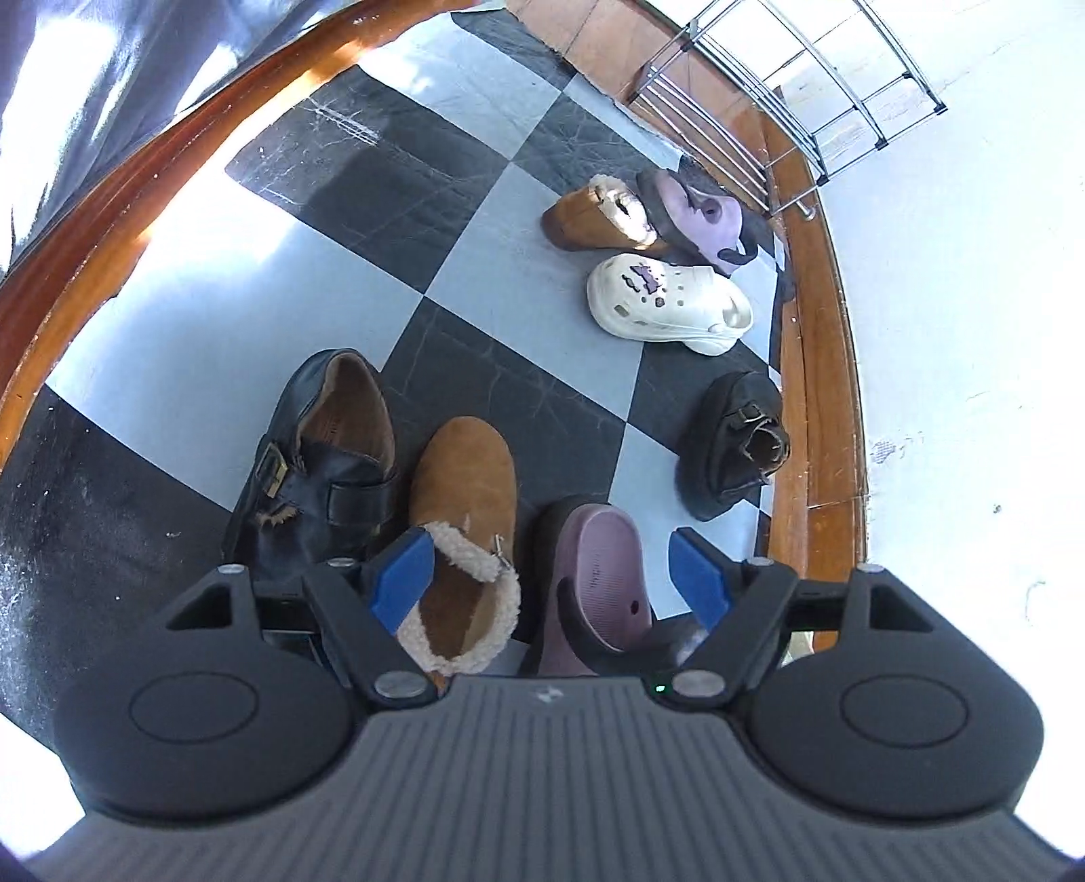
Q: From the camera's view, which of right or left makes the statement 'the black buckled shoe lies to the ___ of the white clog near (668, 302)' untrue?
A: Right
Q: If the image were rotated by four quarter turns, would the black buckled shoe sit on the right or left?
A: Left
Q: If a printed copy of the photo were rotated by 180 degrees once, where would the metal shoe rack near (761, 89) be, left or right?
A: Left
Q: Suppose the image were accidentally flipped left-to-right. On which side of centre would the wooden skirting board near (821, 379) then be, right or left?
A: Left
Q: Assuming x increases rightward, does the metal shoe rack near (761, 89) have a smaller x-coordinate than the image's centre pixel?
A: No
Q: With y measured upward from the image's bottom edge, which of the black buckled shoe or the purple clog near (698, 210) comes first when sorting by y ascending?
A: The black buckled shoe
